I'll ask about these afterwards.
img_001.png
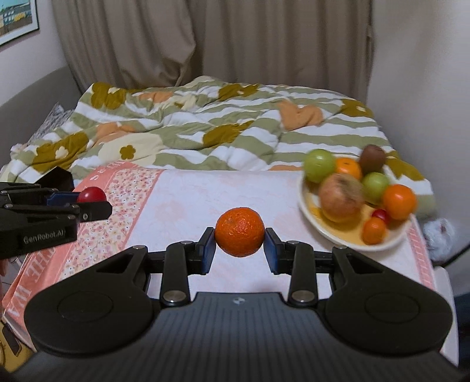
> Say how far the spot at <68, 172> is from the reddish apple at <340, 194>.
About 37.8 inches.
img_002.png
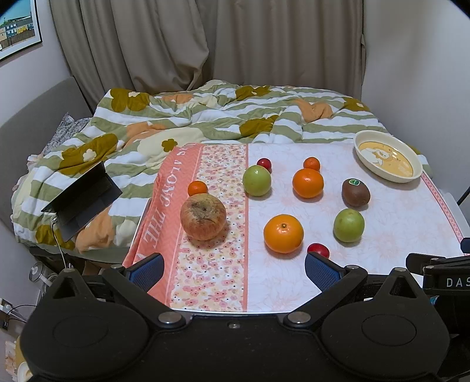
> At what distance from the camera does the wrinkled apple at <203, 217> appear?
It's roughly 12.2 inches from the lens.
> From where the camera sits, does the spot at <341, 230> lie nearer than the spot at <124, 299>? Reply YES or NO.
NO
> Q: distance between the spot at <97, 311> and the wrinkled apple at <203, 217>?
The distance is about 10.0 inches.
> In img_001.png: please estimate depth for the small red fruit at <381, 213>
Estimated at 10.9 inches.
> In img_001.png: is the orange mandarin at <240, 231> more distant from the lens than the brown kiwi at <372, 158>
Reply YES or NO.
NO
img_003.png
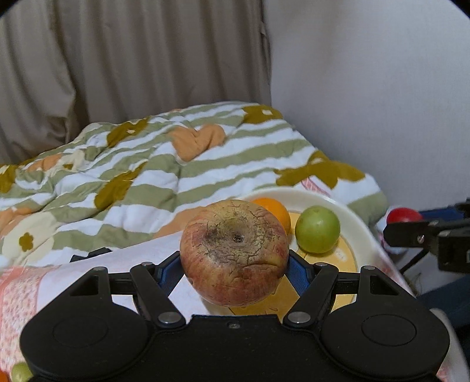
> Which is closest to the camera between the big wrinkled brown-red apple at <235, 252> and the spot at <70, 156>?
Going with the big wrinkled brown-red apple at <235, 252>.
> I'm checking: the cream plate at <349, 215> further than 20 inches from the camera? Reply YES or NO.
NO
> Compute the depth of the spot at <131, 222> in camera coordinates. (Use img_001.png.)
13.0 inches from the camera.
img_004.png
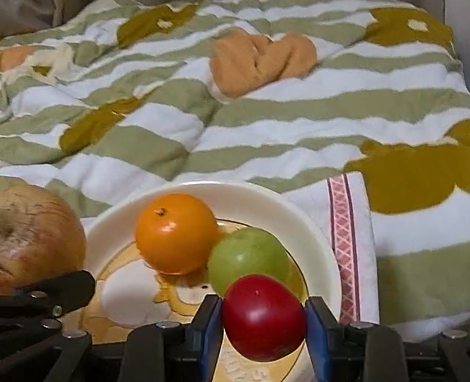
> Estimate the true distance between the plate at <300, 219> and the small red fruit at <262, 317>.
About 6.5 inches, straight-line.
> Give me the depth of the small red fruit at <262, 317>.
5.1 inches, roughly.
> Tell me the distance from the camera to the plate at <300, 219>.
11.3 inches.
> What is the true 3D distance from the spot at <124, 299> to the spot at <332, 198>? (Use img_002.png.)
Looks like 15.5 inches.
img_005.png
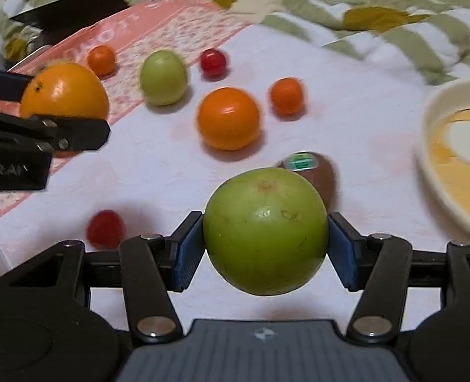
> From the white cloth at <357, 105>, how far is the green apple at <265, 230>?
Roughly 10.5 inches in a straight line.
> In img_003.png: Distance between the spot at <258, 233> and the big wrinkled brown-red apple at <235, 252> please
Approximately 0.7 inches.
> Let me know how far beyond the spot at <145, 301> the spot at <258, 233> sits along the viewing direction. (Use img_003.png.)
2.1 inches more distance.
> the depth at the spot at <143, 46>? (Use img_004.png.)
It's about 40.6 inches away.
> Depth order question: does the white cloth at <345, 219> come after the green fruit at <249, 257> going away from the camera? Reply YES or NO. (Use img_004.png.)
YES
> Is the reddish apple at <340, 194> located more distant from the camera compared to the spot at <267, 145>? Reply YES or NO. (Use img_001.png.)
NO
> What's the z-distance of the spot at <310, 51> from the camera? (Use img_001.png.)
Roughly 45.4 inches.
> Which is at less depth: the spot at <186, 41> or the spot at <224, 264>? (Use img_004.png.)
the spot at <224, 264>
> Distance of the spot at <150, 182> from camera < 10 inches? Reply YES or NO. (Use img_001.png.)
NO
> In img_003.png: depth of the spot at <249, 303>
4.5 inches.
